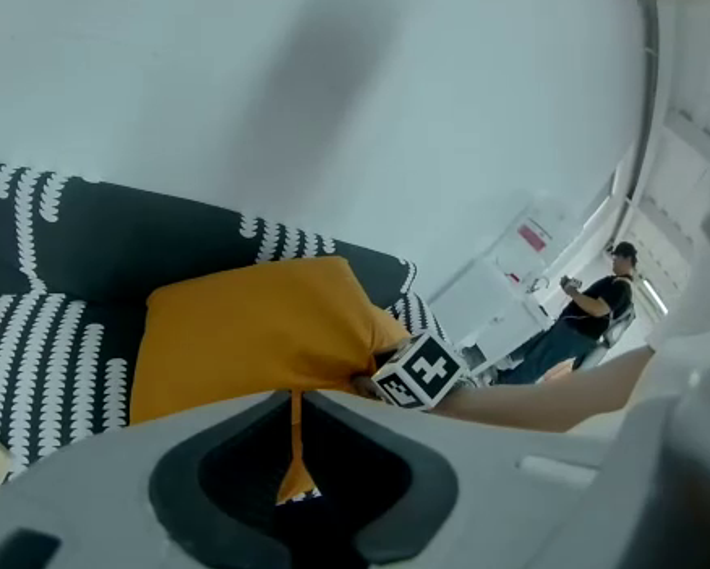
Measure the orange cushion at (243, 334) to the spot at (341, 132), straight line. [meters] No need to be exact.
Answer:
About 0.52 m.
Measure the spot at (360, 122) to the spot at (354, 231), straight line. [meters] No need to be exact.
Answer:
About 0.35 m.
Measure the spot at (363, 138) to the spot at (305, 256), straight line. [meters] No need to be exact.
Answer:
About 0.37 m.
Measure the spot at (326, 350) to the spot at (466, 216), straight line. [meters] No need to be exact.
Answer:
About 0.94 m.
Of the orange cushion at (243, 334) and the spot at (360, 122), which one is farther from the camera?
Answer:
It's the spot at (360, 122).
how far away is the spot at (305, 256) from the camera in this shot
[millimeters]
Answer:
Approximately 700 mm.
